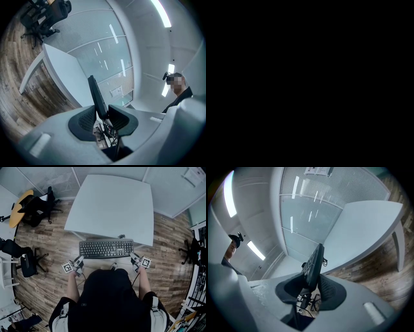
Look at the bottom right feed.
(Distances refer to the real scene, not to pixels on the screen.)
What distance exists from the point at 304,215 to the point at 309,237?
0.757m

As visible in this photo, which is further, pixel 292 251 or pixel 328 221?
pixel 292 251

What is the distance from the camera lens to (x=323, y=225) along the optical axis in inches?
49.37

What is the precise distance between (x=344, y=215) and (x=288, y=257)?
428.7 cm

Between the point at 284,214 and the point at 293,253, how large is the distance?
242.5 centimetres

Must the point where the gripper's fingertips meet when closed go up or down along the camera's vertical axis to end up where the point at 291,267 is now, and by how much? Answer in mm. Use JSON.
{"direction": "down", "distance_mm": 1371}

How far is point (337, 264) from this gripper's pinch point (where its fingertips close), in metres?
0.311

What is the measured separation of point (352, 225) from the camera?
1.032 ft

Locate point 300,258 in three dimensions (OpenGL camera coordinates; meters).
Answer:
(-0.694, -0.621, -3.319)

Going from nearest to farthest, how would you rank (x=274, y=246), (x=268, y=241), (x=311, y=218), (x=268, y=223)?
(x=311, y=218) < (x=268, y=223) < (x=268, y=241) < (x=274, y=246)

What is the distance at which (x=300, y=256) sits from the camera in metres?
3.123

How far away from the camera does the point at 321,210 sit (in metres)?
0.984

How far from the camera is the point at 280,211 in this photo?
4.378 feet

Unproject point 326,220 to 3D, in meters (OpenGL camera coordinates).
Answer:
(0.418, 0.755, -1.117)

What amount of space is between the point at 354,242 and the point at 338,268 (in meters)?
0.214

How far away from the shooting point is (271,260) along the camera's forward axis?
3.401 metres

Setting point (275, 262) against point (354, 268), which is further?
point (275, 262)

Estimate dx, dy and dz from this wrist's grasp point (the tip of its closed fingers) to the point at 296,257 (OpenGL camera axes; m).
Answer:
(-1.026, -0.566, -3.428)

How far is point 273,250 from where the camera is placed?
335.6 cm

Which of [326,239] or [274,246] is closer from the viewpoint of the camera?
[326,239]

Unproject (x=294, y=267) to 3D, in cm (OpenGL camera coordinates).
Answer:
(-125.3, -137.4, -357.1)

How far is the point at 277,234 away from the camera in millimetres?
2375

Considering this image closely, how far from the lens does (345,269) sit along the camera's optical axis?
1.141 metres

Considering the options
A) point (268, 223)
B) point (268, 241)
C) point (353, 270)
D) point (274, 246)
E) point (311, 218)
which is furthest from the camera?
point (274, 246)

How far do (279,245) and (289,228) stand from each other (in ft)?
6.841

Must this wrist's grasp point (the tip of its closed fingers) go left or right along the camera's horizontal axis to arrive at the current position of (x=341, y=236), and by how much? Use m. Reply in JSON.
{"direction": "right", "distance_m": 0.348}

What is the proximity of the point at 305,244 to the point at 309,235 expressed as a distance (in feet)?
1.739
